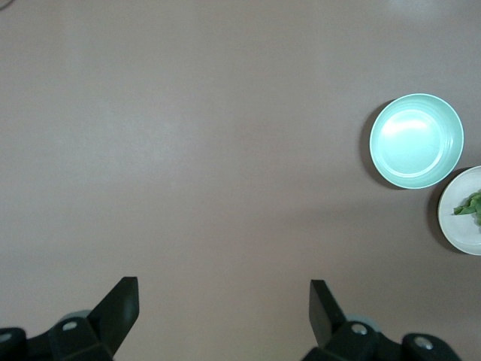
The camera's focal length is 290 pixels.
width across the mint-green plate at x=415, y=140	195 millimetres
camera range to the beige plate at x=460, y=219	644 millimetres
3D distance between the beige plate at x=460, y=219 and the mint-green plate at x=415, y=140	206 millimetres
